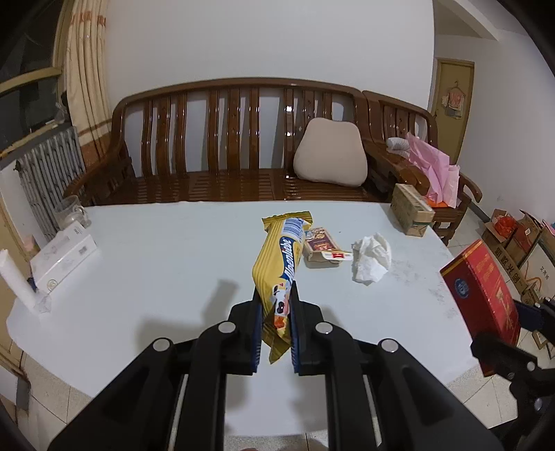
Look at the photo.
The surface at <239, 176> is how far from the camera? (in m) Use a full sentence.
The surface at <239, 176> appears at a camera distance of 1.20 m.
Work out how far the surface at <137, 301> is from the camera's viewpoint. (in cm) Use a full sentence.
In camera coordinates, the surface at <137, 301> has a depth of 28 cm.
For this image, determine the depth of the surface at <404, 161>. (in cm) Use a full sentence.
In camera coordinates, the surface at <404, 161> has a depth of 91 cm.
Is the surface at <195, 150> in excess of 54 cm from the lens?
yes
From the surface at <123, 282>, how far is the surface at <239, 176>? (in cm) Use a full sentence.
The surface at <123, 282> and the surface at <239, 176> sit about 99 cm from each other.
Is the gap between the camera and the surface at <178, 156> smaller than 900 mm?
no
